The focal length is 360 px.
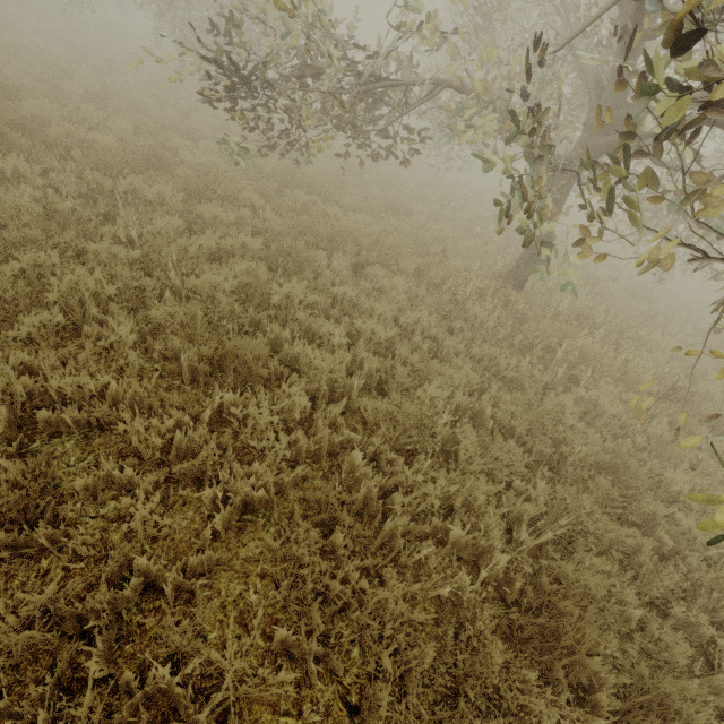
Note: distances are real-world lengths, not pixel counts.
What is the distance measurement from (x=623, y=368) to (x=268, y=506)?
6295mm

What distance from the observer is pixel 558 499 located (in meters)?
3.59

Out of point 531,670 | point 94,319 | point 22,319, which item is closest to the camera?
point 531,670

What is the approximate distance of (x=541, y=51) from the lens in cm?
292

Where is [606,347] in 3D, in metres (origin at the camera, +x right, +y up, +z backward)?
(4.18, 0.24, -6.18)

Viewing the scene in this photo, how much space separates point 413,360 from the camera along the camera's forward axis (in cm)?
480

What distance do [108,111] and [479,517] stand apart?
38.9 ft

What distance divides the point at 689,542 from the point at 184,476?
5180 mm

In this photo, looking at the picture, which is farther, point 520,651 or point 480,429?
point 480,429

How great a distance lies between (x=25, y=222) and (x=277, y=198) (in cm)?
488

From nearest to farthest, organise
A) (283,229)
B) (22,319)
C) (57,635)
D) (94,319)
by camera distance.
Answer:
(57,635)
(22,319)
(94,319)
(283,229)

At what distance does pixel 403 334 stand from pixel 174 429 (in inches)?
115

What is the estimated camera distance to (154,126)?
8930mm

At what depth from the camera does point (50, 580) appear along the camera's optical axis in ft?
7.61

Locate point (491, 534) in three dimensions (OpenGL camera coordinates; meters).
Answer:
(1.09, -1.45, -3.04)

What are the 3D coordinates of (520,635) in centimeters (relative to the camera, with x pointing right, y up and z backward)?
(121, -208, -276)

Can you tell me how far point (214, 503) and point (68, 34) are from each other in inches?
897

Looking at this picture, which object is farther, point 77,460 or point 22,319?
point 22,319

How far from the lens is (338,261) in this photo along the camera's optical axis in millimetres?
6613

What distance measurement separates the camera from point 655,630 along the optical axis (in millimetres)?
3023

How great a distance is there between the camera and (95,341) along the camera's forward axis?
3.75 meters

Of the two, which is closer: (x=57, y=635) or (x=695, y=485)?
(x=57, y=635)

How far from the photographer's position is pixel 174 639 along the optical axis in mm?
2051
